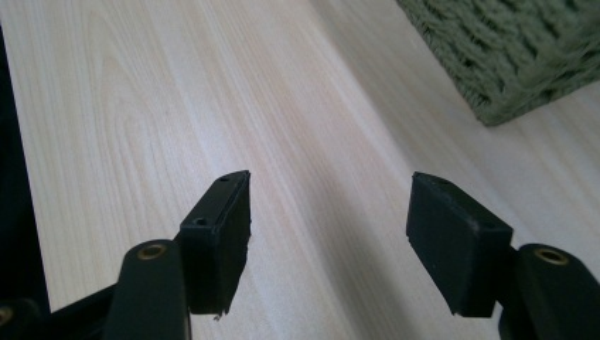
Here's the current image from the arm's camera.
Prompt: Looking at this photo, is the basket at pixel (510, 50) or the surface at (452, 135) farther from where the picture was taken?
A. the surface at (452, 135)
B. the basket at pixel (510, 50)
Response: A. the surface at (452, 135)

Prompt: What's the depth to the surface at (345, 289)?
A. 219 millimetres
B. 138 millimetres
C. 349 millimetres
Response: B. 138 millimetres

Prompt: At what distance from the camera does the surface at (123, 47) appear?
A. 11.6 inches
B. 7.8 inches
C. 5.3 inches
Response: B. 7.8 inches

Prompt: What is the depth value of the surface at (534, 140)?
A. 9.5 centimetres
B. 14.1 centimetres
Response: B. 14.1 centimetres

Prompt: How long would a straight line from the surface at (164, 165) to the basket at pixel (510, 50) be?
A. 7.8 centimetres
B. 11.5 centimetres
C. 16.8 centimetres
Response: C. 16.8 centimetres

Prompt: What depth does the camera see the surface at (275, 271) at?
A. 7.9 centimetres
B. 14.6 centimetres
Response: B. 14.6 centimetres

